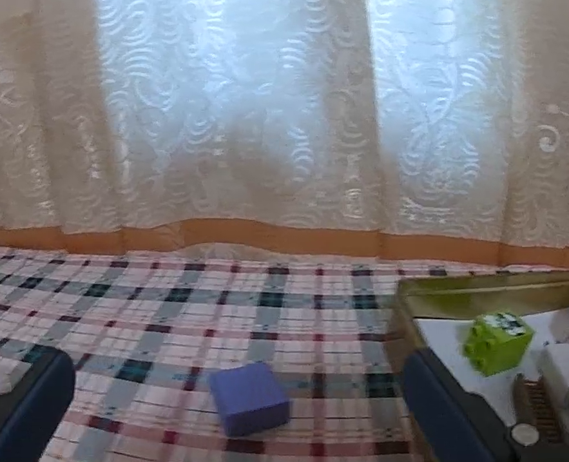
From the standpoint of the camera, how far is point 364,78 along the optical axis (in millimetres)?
341

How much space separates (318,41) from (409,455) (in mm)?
329

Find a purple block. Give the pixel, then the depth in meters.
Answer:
(249, 399), 0.206 meters

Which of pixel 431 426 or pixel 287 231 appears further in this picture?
pixel 287 231

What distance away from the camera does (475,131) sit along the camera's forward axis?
0.35m

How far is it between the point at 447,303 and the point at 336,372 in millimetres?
104

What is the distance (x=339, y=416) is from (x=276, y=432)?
0.04 metres

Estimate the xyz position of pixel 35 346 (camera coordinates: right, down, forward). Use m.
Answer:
(-0.193, 0.092, 0.256)

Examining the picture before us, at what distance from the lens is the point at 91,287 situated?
351 mm

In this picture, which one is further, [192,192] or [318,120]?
[192,192]

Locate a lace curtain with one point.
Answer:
[249, 57]

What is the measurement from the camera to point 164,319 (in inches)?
12.14

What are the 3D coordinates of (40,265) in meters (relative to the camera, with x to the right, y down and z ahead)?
(-0.277, 0.039, 0.387)

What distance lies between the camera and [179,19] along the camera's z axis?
349 millimetres

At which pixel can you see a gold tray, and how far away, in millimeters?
(493, 292), 288 millimeters

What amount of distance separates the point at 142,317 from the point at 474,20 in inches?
16.15

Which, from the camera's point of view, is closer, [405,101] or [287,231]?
[405,101]

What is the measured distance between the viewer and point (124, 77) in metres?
0.34

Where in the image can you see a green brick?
(498,343)

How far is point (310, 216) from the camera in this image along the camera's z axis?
40.7cm

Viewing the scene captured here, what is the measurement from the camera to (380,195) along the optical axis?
40.0 cm
